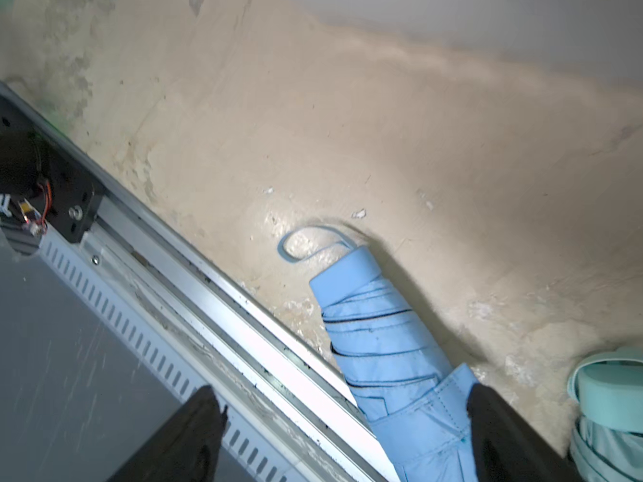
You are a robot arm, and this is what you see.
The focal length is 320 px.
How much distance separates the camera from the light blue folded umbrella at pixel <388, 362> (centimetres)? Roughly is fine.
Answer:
21 centimetres
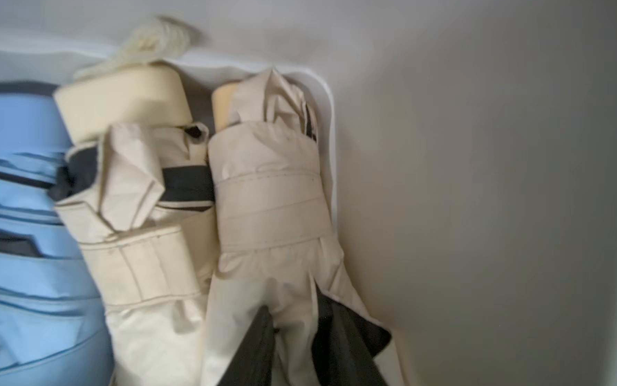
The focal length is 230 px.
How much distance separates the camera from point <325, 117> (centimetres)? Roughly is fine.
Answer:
13 centimetres
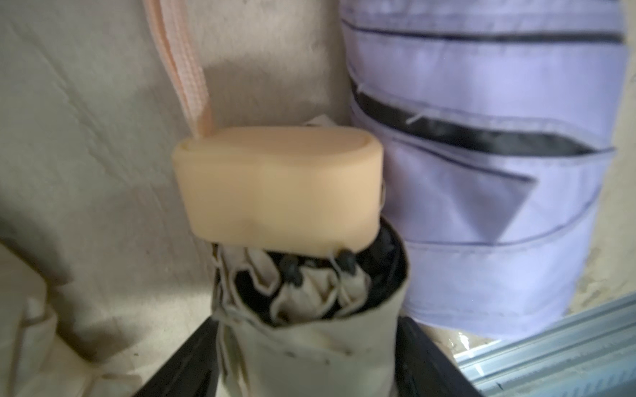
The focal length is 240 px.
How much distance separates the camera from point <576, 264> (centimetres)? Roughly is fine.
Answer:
7 centimetres
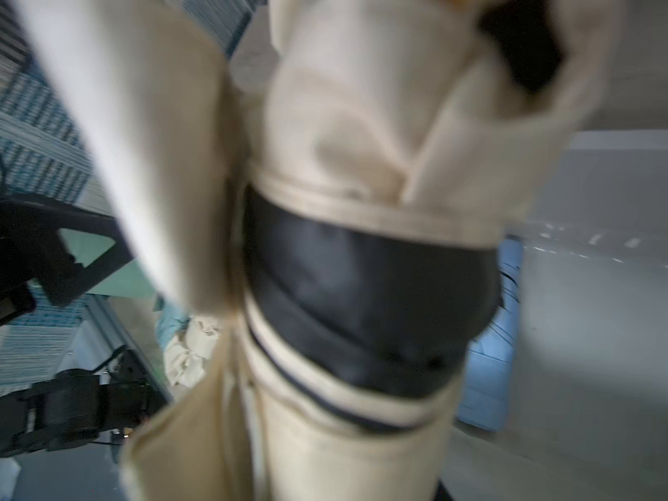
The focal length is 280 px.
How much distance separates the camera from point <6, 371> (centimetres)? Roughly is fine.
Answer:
60 centimetres
